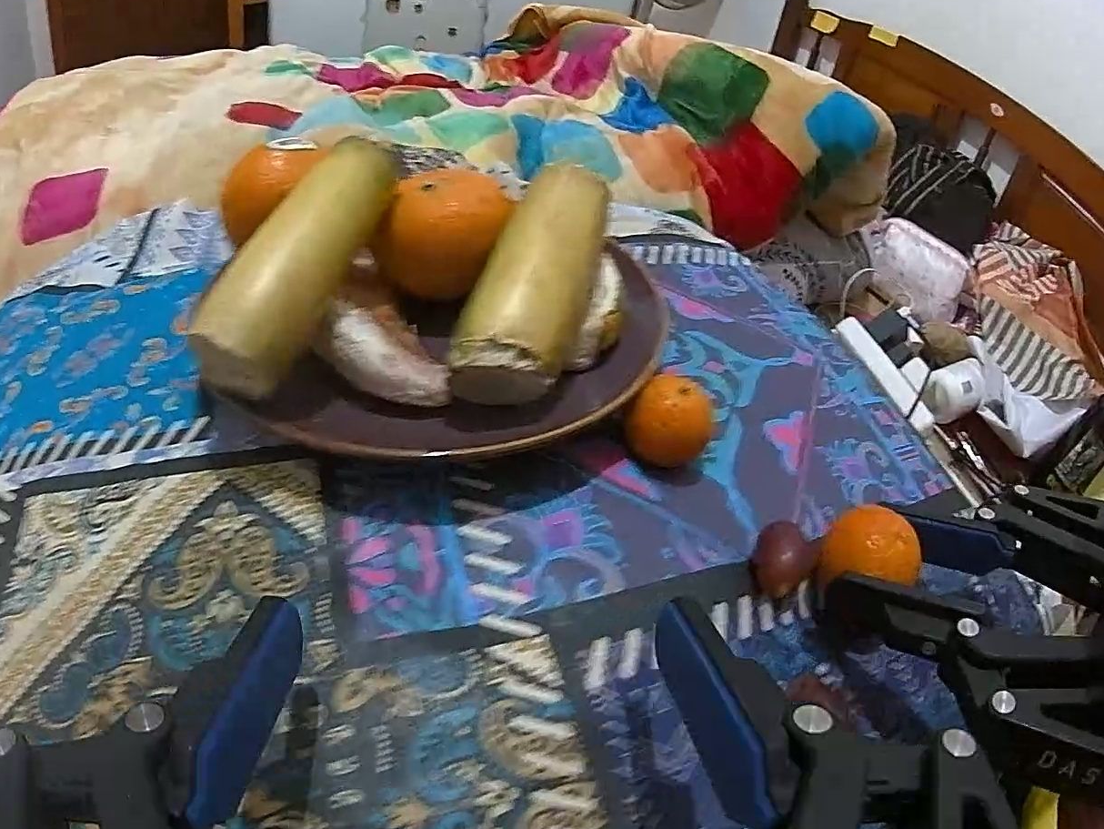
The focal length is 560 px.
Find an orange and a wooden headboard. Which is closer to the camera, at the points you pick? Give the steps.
Orange: at (667, 423), depth ≈ 17.8 cm
Wooden headboard: at (849, 45), depth ≈ 90.7 cm
Depths: 17.8 < 90.7
Closer to the camera: orange
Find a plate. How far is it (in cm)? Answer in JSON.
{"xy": [319, 410], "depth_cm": 18.2}
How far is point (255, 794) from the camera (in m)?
0.110
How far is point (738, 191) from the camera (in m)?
0.528
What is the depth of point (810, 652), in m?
0.145
